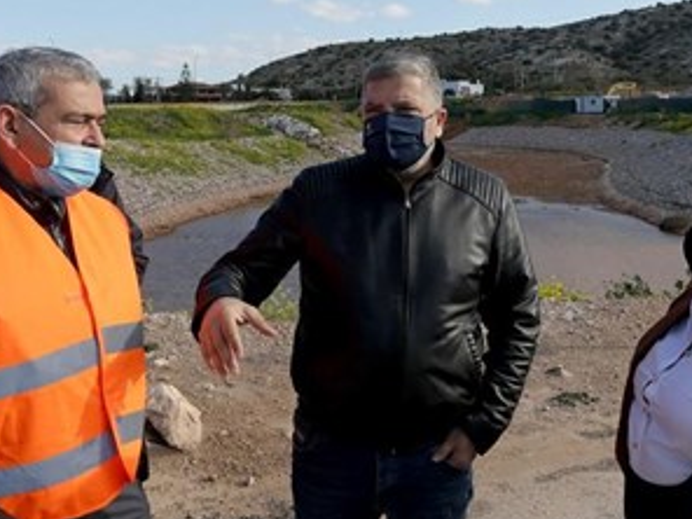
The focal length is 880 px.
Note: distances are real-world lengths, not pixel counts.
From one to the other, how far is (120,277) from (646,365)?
1.59m

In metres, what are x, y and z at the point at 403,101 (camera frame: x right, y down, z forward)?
(0.18, -0.50, 2.76)

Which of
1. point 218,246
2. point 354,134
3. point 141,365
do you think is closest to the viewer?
point 141,365

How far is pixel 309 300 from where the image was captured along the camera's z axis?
2874mm

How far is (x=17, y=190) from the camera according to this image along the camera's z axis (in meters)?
2.37

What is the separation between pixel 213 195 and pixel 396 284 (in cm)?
3122

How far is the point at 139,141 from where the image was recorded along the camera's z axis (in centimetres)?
3760

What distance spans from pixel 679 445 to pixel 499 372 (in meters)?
0.68

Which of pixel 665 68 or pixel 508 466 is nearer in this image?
pixel 508 466

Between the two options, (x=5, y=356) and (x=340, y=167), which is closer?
(x=5, y=356)

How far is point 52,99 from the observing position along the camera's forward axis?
2.37 meters

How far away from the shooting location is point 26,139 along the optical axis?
2359 millimetres

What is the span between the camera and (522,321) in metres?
2.96

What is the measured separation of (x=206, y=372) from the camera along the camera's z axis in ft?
22.9

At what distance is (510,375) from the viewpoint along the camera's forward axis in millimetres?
2911

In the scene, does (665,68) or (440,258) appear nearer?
(440,258)

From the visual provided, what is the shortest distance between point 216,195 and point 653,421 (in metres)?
31.6

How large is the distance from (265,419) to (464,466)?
11.1 ft

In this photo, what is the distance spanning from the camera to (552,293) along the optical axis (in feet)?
34.0

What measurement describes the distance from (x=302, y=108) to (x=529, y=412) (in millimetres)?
49453

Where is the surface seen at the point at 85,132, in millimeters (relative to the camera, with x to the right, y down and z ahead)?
(-696, -343, 2425)

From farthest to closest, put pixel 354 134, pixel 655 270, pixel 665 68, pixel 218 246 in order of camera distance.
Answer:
pixel 665 68 → pixel 354 134 → pixel 218 246 → pixel 655 270

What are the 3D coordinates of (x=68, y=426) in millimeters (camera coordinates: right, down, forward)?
(-709, 431, 2331)
